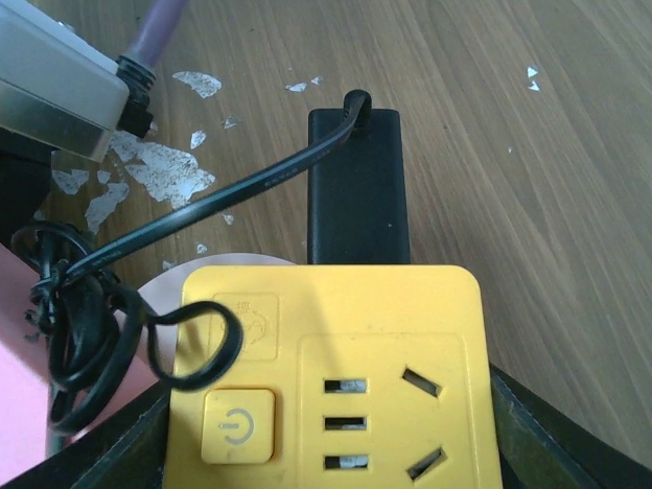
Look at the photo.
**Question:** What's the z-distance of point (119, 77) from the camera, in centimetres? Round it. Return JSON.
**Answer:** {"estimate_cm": 12}

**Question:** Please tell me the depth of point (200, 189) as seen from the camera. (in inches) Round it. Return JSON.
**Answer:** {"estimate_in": 8}

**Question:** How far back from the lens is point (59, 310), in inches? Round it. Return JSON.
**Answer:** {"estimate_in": 3}

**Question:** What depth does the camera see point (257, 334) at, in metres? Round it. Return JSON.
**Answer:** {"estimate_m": 0.08}

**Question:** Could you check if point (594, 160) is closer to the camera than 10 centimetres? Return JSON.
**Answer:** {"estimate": false}

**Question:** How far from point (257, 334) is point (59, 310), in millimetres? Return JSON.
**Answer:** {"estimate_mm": 38}

